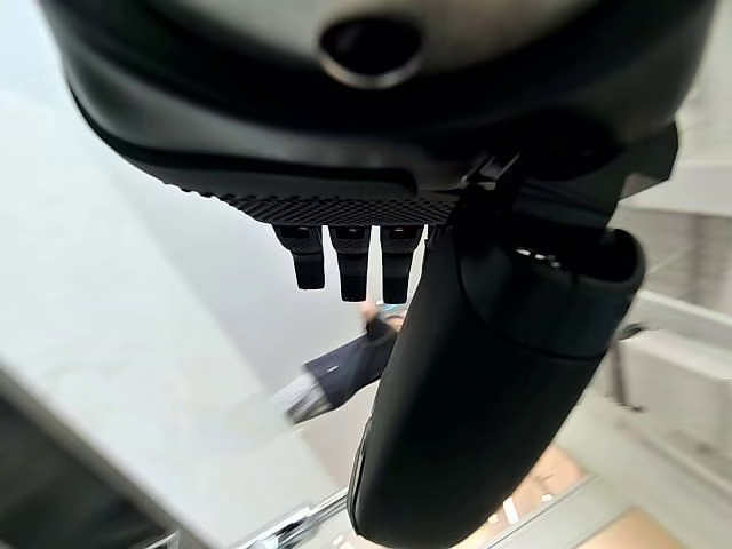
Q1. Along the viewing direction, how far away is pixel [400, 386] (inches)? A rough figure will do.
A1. 3 in

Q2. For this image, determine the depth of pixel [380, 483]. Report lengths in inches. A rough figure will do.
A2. 3 in

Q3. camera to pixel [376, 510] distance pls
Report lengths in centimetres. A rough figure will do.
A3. 8 cm

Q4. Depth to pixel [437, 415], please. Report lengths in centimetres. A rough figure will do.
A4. 6 cm

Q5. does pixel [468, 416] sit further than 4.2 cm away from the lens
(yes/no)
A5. Yes

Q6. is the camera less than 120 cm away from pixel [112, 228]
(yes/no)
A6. Yes

